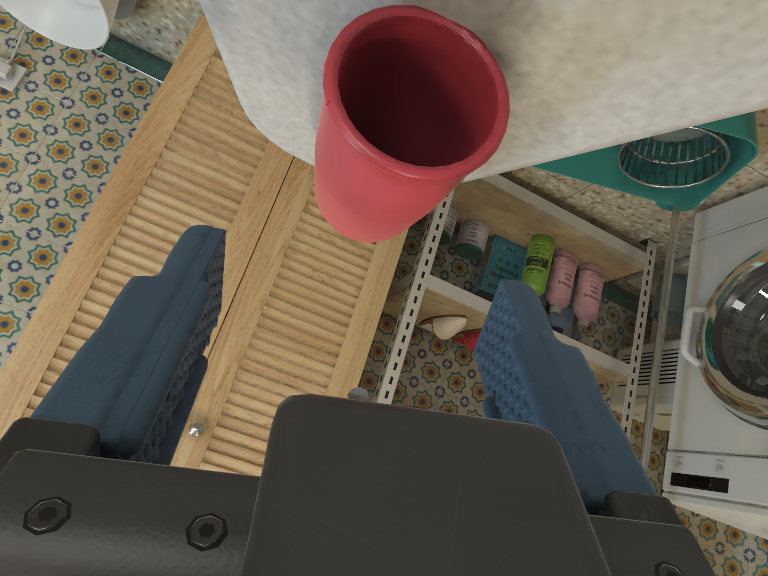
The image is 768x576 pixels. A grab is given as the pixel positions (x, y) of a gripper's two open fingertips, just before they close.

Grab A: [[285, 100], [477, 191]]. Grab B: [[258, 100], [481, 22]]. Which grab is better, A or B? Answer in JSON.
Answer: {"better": "A", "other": "slips"}

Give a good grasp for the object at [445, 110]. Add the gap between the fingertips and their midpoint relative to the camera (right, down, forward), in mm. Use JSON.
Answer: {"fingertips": [[304, 108], [480, 183]], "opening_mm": 70, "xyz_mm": [4, -51, 194]}

